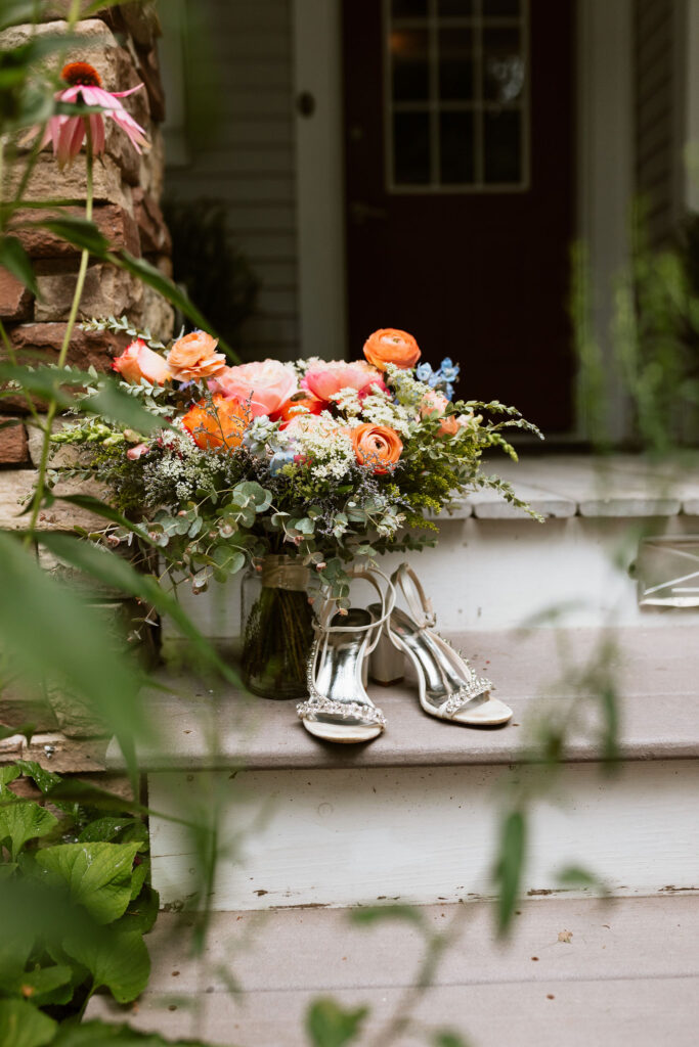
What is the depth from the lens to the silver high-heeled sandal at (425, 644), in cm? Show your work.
Opposite edges: (395, 571), (503, 725)
Physical span parallel to the image plane ≈ 27.7 cm
Apparent span = √((503 − 395)² + (725 − 571)²) = 188 px
Focal length ≈ 860 px
Distance = focal length × physical span / apparent span = 860 × 27.7 / 188 = 126.7 cm
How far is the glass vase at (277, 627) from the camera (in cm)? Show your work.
Opposite edges: (287, 555), (269, 699)
Physical span parallel to the image plane ≈ 21.7 cm
Apparent span = √((287 − 269)² + (699 − 555)²) = 145 px
Distance = focal length × physical span / apparent span = 860 × 21.7 / 145 = 128.7 cm
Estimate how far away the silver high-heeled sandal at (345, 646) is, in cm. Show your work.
Opposite edges: (355, 571), (342, 743)
Physical span parallel to the image plane ≈ 23.9 cm
Apparent span = √((355 − 342)² + (743 − 571)²) = 172 px
Distance = focal length × physical span / apparent span = 860 × 23.9 / 172 = 119.5 cm
